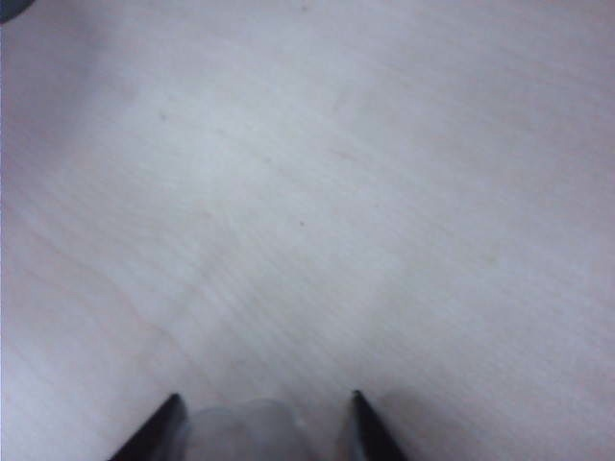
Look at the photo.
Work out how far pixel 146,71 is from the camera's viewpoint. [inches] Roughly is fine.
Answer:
About 6 in from the camera.
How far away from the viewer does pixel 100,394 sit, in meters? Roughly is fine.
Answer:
Estimated at 0.13 m.
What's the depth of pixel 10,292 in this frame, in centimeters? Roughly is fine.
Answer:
About 15 cm.
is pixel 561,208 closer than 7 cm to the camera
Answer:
Nope
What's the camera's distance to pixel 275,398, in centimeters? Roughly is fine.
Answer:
I'd say 11 cm.
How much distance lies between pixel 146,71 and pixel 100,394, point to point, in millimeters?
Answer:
113 mm or so.
